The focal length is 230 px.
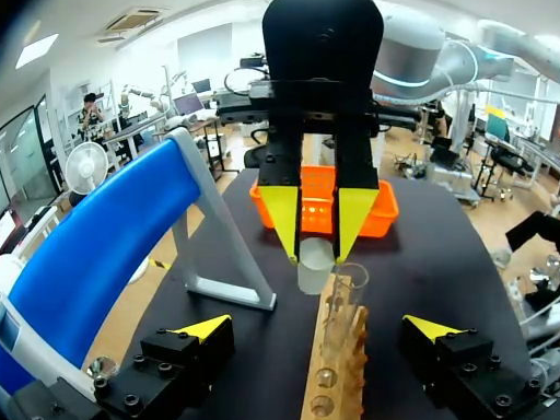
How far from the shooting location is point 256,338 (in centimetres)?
29.9

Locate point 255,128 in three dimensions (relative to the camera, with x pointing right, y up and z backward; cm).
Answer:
(-41.7, 129.7, -353.8)

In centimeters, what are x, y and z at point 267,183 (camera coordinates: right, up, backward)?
(-0.7, 1.4, -11.8)

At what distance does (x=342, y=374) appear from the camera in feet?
0.579

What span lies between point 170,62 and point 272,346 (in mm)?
6713

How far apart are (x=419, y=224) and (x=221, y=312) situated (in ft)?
1.517

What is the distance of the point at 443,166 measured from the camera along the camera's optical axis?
178.6 centimetres

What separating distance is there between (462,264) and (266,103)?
47.1 centimetres

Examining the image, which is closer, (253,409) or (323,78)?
(323,78)

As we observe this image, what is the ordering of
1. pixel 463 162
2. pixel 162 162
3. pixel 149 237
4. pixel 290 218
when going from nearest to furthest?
pixel 290 218
pixel 149 237
pixel 162 162
pixel 463 162

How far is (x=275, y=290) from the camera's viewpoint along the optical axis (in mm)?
370

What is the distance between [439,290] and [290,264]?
27.9cm

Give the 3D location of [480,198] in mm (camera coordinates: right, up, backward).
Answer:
(2184, 198, -1859)

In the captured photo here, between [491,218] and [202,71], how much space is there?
6.274 metres

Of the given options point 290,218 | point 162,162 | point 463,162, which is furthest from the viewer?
point 463,162

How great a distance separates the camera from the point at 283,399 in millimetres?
220

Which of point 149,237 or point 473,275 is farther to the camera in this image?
point 473,275

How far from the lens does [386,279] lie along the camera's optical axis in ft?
1.185

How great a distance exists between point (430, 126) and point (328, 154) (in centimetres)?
257.7

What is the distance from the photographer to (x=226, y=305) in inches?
13.83

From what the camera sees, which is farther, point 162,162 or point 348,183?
point 162,162

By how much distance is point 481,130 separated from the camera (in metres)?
1.653

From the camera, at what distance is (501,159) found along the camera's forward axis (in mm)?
1694
